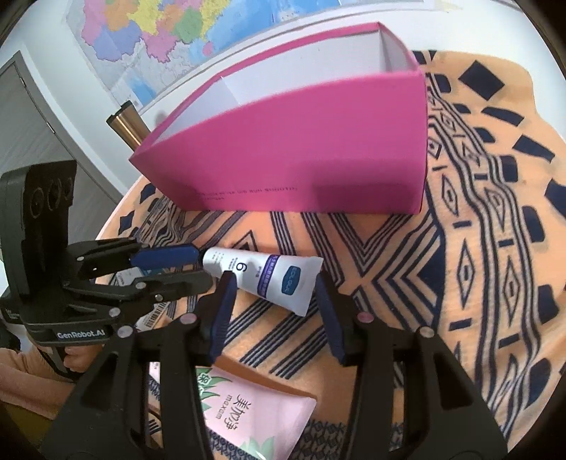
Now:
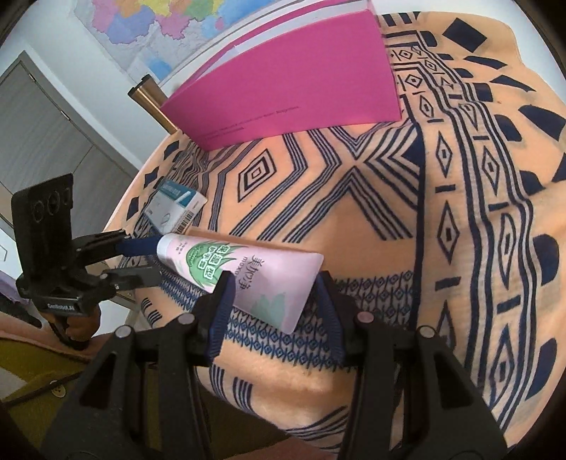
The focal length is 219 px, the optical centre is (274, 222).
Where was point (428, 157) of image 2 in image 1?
[448, 279]
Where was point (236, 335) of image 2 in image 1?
[224, 449]
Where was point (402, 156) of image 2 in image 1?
[418, 275]
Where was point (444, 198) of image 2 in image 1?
[457, 338]
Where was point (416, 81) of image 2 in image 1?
[434, 148]
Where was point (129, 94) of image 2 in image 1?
[108, 121]
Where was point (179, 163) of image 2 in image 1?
[154, 216]
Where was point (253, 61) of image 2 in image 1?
[238, 126]
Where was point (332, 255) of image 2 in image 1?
[325, 398]
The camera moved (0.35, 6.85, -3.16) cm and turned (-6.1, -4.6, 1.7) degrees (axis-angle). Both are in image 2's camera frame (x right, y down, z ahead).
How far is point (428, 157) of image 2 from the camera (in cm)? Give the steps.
Match in image 1: (448, 279)
Lens distortion: too large to triangulate
Depth ≈ 12.4 cm
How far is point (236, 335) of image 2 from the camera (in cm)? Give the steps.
Match in image 1: (224, 449)
Lens distortion: too large to triangulate
Depth ≈ 13.0 cm
